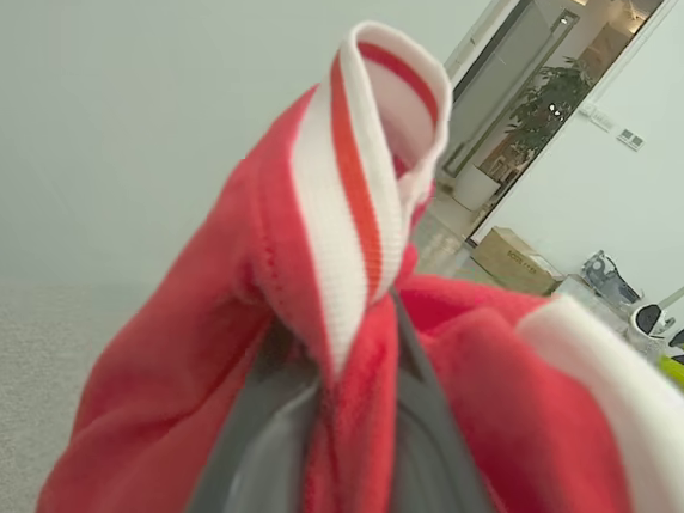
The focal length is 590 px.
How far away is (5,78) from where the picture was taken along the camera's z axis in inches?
26.15

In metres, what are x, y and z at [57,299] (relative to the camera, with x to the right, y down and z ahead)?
(-0.259, 0.039, 0.520)

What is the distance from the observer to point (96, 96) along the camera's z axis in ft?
2.488

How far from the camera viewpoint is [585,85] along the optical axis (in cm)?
393.8

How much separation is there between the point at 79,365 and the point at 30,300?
8.3 cm

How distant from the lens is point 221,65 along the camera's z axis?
862 mm

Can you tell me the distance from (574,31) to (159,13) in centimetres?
388.2

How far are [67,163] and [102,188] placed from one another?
0.075 metres

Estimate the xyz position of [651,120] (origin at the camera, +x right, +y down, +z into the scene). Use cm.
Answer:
(195.5, -86.6, 374.9)

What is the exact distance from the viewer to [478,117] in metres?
4.225

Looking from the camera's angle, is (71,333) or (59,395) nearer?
(59,395)

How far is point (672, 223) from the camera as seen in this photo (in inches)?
144.58

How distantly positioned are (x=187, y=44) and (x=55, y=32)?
181 millimetres

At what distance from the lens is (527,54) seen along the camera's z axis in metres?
4.088

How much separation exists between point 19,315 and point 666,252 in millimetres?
3932

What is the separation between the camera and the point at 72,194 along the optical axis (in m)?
0.831

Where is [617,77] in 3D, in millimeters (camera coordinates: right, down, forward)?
(1782, -1166, 3833)

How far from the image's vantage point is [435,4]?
1.079m

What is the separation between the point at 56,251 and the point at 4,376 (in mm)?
527
